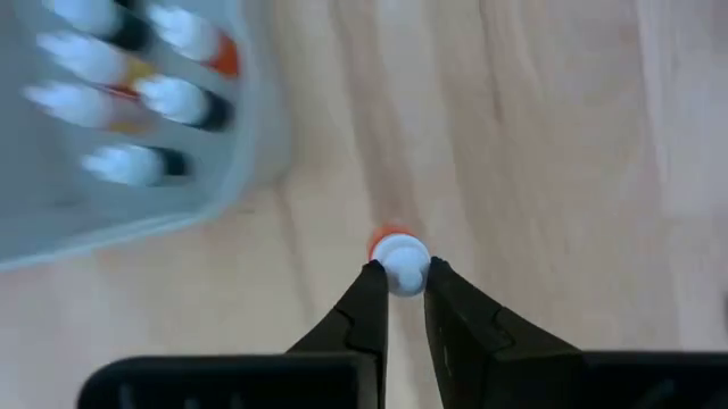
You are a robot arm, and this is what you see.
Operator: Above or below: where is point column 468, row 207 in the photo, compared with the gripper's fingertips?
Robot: In the photo, point column 468, row 207 is above the gripper's fingertips.
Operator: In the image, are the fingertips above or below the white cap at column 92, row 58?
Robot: In the image, the fingertips are below the white cap at column 92, row 58.
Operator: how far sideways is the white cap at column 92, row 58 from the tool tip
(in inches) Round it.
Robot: That's 5 inches left.
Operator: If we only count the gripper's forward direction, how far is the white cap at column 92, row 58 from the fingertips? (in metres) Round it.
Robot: Estimated 0.08 metres.
